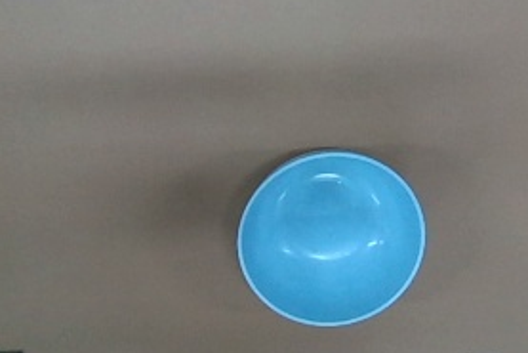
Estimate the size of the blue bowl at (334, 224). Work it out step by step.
True size: about 13.5 cm
Opposite edges: (239, 238), (424, 238)
Apparent size = 424 - 239 = 185 px
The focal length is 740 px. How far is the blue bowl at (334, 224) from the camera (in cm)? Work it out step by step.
Depth = focal length * true size / apparent size = 740 * 13.5 / 185 = 54.0 cm
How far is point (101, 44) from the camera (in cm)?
53.5
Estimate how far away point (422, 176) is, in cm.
57.6
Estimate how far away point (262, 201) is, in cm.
55.1
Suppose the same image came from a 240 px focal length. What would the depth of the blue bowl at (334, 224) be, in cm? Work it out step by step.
Depth = focal length * true size / apparent size = 240 * 13.5 / 185 = 17.5 cm
